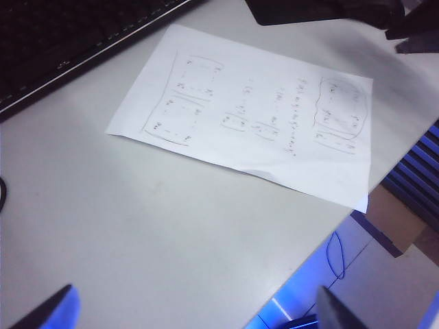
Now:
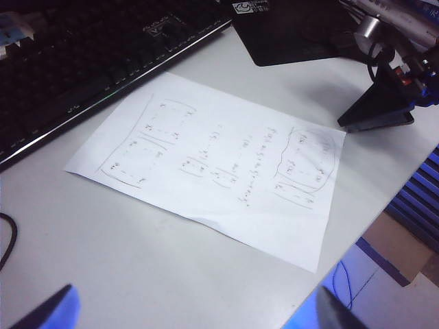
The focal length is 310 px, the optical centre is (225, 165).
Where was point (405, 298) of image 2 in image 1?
[397, 268]
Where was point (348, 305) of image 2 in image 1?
[340, 274]
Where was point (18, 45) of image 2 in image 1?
out of view
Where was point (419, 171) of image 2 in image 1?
[419, 143]
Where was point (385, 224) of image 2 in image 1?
[381, 196]
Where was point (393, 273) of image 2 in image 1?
[386, 245]
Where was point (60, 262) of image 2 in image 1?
[53, 223]
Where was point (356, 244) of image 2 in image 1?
[351, 216]
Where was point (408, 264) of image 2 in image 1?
[401, 236]
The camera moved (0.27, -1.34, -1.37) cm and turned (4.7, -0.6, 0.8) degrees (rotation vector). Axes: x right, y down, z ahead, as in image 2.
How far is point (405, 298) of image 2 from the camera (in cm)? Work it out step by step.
Same point in image 1: (397, 268)
Lens distortion: small
With the camera's turn undone = (397, 268) rotated by (-4.7, 0.6, -0.8) degrees = (408, 295)
Parallax in x = 408 - 405 = 3 px, too small to triangulate
Depth ~ 117.6 cm
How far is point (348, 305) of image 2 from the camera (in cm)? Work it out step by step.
Same point in image 1: (340, 274)
Lens distortion: small
With the camera's turn undone = (340, 274) rotated by (-4.7, 0.6, -0.8) degrees = (349, 302)
Parallax in y = 302 - 305 = -3 px, too small to triangulate
Depth ~ 113.9 cm
